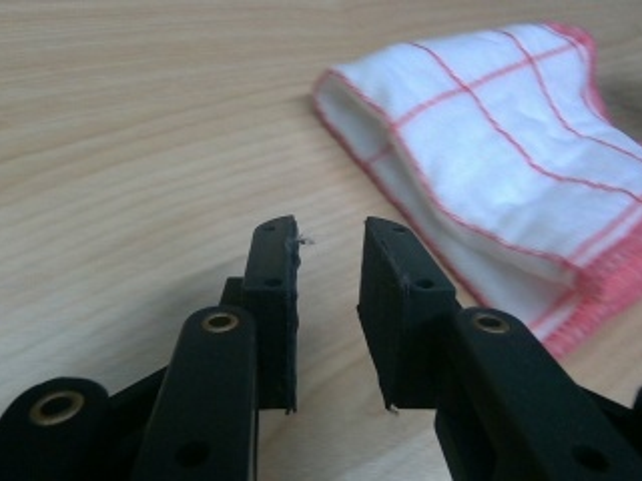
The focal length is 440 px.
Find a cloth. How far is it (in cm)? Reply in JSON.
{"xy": [550, 211], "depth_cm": 14.9}
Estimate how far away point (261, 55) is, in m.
0.201
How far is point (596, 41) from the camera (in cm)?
30.7
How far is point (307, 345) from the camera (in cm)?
12.6
